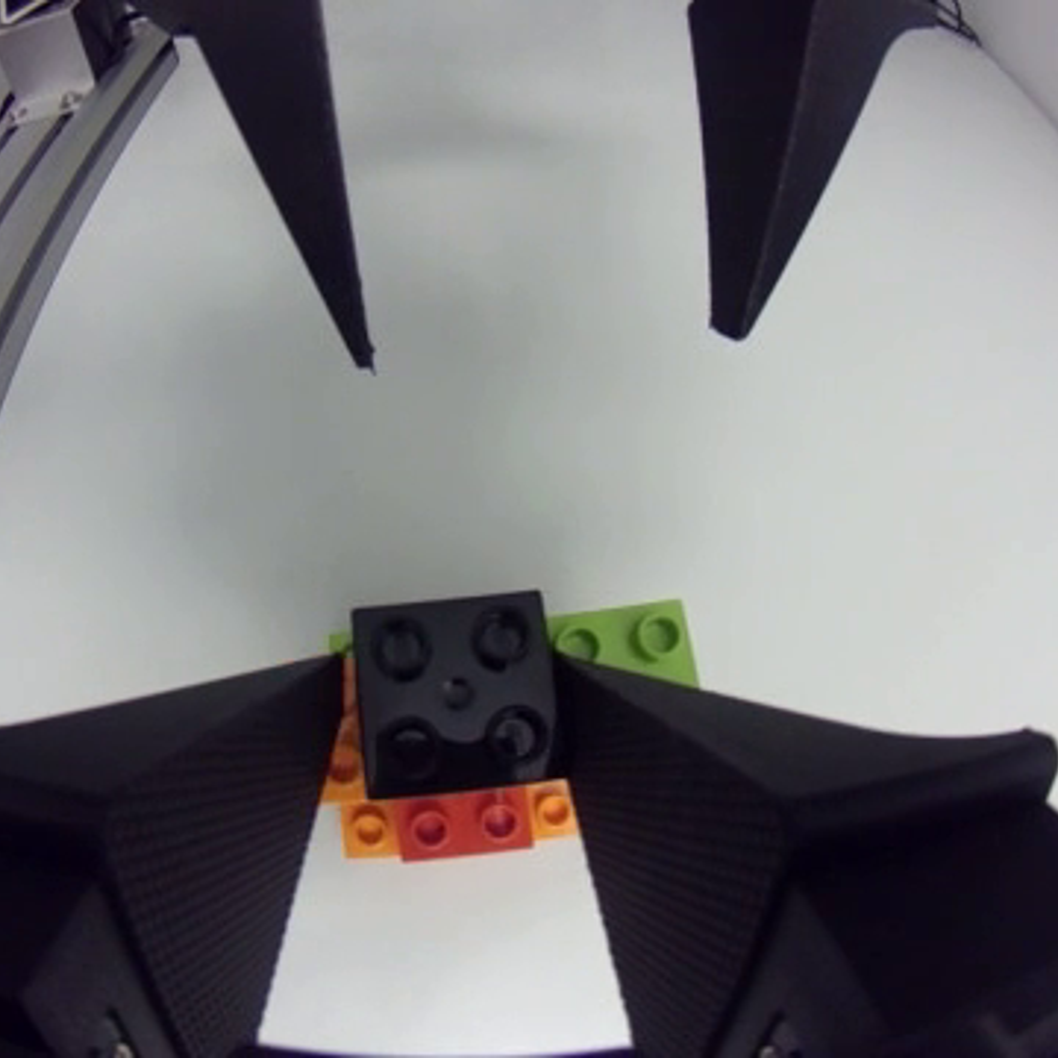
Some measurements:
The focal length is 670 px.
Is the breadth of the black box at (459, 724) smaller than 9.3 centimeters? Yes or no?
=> yes
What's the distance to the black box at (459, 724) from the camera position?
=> I'd estimate 12.8 centimeters.
